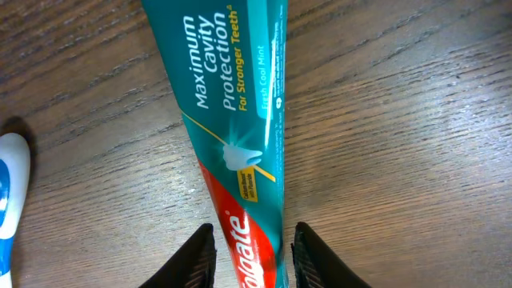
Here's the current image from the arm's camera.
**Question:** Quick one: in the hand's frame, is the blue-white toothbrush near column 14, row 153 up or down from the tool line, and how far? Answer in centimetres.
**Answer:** up by 3.5 centimetres

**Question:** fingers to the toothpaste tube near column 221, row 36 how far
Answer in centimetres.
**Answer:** 7.0 centimetres

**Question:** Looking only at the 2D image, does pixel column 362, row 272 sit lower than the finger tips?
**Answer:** yes

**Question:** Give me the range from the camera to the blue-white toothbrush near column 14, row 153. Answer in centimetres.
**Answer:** 7.9 centimetres

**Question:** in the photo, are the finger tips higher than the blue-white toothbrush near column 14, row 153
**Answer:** no

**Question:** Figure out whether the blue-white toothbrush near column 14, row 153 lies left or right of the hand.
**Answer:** left

